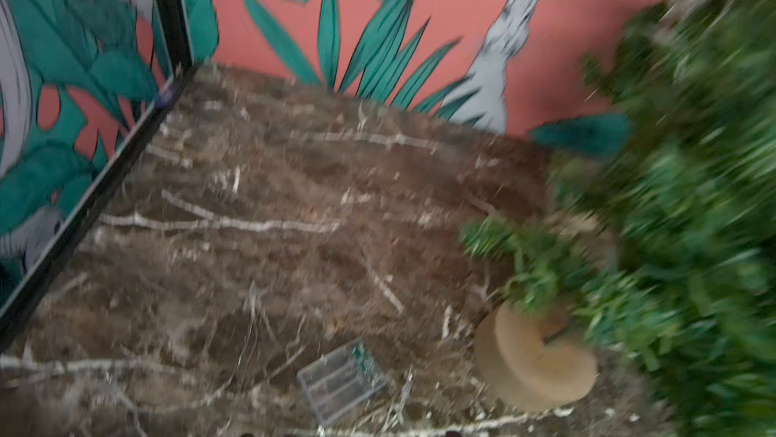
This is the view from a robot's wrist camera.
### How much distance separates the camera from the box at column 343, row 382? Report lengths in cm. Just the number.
35.1

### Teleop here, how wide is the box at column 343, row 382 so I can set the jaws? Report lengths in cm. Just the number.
7.9

